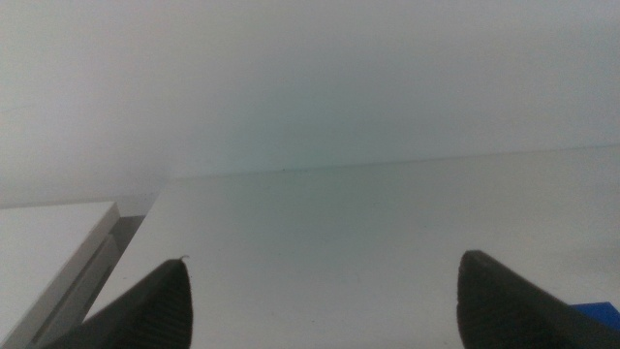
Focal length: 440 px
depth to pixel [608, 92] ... 60 cm.
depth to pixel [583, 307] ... 32 cm.
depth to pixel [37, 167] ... 64 cm.
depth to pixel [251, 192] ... 59 cm.
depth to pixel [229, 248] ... 47 cm.
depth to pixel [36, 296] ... 42 cm.
